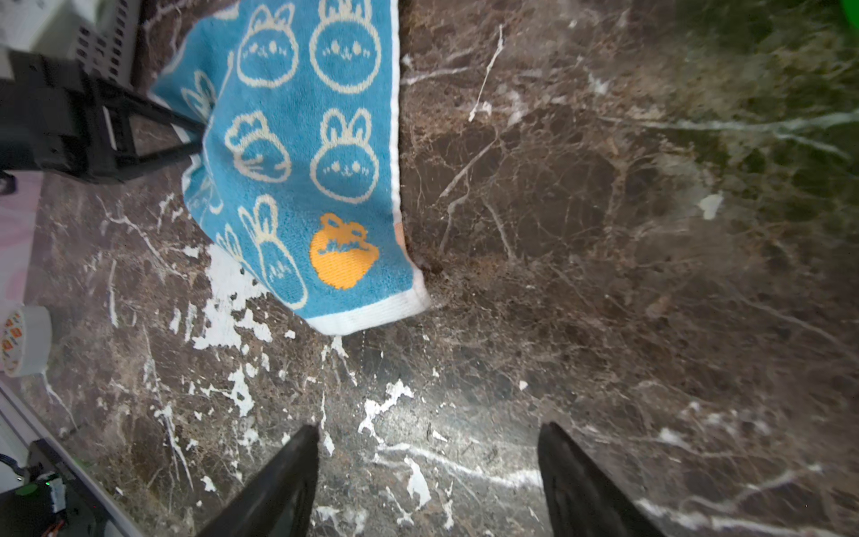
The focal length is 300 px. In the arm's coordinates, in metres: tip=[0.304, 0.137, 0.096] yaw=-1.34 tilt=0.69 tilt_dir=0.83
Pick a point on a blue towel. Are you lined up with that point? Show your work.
Blue towel: pixel (284, 73)
Where the gripper would land if lowered vertically: (487, 375)
Gap right in the image ≈ -0.130 m
Gap up in the image ≈ 0.189 m
Image right, in the arm's axes = (cos(yaw), sin(yaw)) = (cos(-1.34), sin(-1.34)) = (0.229, -0.973)
Image up, in the arm's axes = (-sin(yaw), cos(yaw)) = (0.973, 0.229)
Move = gap right × image right + gap up × image up = -0.130 × (0.229, -0.973) + 0.189 × (0.973, 0.229) = (0.154, 0.170) m
New position = tip + move = (0.304, 0.137) + (0.154, 0.170) = (0.458, 0.307) m
Length of the move = √(0.154² + 0.170²) = 0.229 m
Lined up (within 0.02 m)? 0.229 ≥ 0.02, so no
